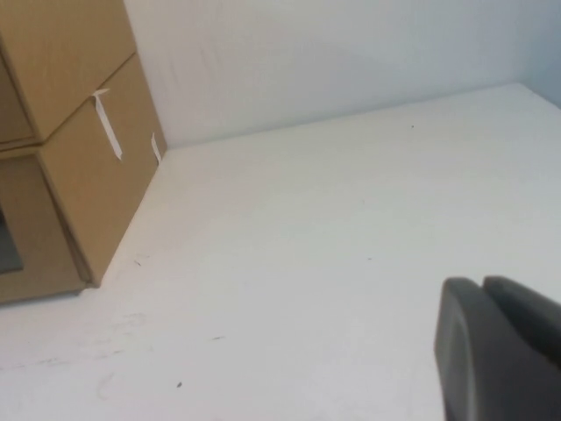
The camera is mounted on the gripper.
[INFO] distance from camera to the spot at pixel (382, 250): 46.8 cm
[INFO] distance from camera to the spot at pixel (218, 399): 35.1 cm
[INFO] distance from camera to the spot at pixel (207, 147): 80.3 cm
